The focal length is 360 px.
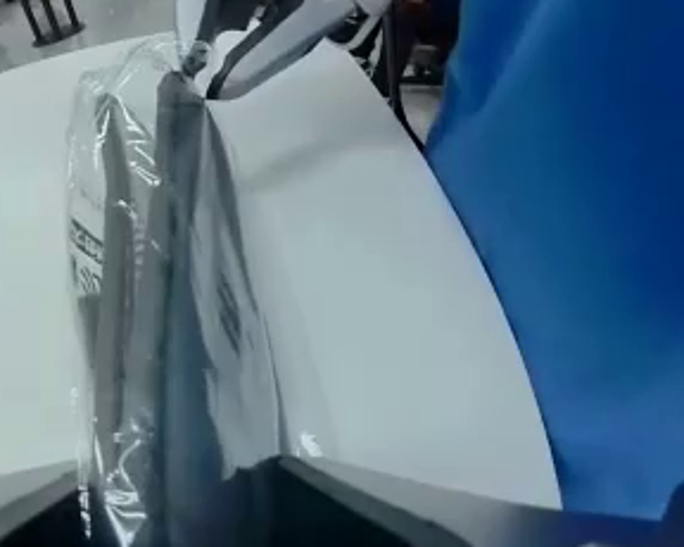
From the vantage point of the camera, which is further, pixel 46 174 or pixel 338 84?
pixel 338 84

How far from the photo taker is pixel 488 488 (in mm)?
191

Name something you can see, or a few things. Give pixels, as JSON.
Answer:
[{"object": "bag", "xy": [157, 281]}]

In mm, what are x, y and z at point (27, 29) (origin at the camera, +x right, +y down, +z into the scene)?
(-3330, -3063, 2612)

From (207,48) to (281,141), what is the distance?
0.15m

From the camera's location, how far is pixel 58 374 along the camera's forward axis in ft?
0.55

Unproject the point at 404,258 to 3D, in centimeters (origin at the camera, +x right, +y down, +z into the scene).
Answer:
(4.5, -1.1, 27.1)

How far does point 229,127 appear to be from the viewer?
1.105 feet

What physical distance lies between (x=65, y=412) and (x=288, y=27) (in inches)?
10.44

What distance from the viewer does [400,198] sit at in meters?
0.31

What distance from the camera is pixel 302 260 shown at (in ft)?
0.83

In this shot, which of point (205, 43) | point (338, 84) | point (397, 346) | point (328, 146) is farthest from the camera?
point (338, 84)

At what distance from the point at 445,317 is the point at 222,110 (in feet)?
0.97

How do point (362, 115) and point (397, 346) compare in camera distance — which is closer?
point (397, 346)

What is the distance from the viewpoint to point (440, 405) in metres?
0.21

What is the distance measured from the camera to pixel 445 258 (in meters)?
0.28

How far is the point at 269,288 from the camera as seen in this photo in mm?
234

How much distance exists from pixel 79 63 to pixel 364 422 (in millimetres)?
630
